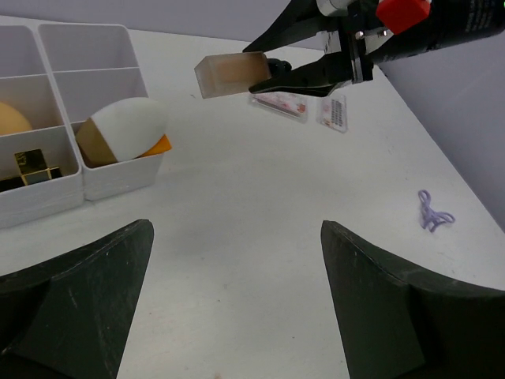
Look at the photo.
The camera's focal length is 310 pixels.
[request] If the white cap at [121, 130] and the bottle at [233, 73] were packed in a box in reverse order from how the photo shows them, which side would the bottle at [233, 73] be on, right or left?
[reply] left
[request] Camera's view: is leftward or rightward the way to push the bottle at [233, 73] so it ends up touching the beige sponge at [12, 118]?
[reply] leftward
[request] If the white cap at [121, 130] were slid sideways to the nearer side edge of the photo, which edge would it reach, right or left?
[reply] left
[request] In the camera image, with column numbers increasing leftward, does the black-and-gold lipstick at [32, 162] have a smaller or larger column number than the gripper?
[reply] larger
